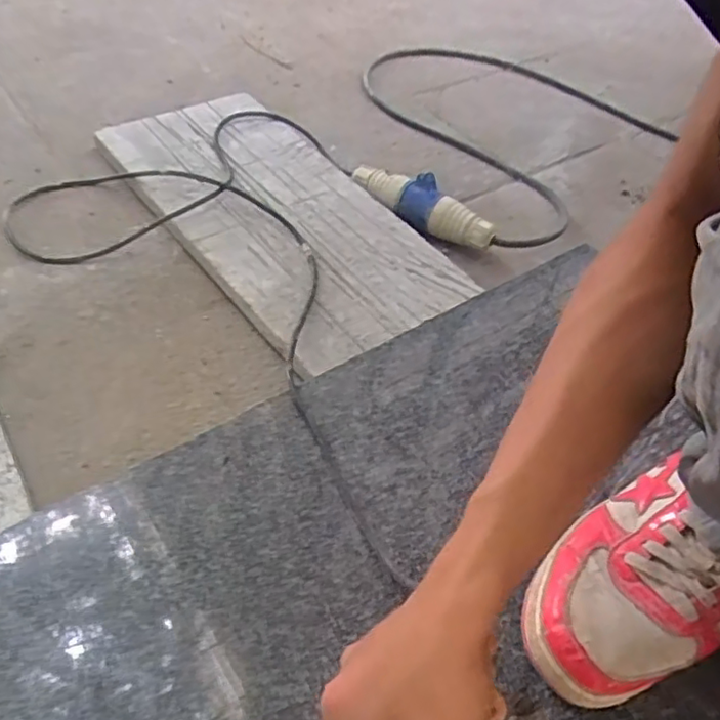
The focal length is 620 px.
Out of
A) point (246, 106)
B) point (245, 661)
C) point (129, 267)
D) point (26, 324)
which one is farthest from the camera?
point (246, 106)

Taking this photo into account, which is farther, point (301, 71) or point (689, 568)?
point (301, 71)

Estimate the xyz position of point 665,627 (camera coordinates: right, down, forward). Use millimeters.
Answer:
(194, 171, 398)

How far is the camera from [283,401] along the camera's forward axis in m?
0.536

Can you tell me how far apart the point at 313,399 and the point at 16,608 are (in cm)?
27.0

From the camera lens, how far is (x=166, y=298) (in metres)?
0.671

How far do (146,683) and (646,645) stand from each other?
31.5 centimetres

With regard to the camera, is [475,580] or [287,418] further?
[287,418]

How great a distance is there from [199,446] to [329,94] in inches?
27.44

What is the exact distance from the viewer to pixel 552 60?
116.1 centimetres

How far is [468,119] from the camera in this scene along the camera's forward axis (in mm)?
981

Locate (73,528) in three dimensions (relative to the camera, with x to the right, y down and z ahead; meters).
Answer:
(-0.207, 0.122, 0.437)

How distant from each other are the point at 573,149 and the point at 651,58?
35.2 centimetres

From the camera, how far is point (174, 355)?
62.6 cm

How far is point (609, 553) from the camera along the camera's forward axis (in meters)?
0.433

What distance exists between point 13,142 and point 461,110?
2.122ft

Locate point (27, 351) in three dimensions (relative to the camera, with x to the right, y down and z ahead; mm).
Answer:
(-329, -7, 604)

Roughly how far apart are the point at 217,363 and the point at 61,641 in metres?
0.301

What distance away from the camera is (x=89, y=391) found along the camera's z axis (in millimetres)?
580

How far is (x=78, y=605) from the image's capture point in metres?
0.406

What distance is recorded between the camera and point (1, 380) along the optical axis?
580mm

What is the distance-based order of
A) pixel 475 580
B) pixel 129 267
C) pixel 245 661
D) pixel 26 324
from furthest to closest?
pixel 129 267 → pixel 26 324 → pixel 245 661 → pixel 475 580

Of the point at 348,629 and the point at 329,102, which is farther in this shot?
the point at 329,102
